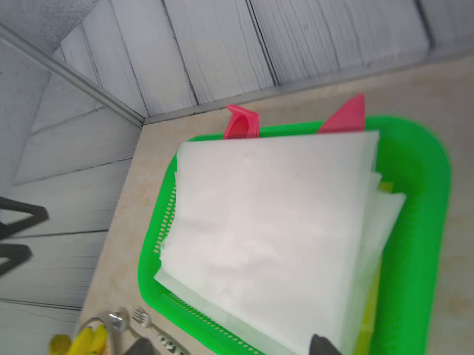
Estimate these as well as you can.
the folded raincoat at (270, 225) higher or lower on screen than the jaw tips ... higher
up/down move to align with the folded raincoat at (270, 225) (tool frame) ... down 35 mm
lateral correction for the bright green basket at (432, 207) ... right
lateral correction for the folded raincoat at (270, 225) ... right
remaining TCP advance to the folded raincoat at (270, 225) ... 150 mm
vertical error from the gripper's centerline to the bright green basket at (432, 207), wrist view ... up 8 mm
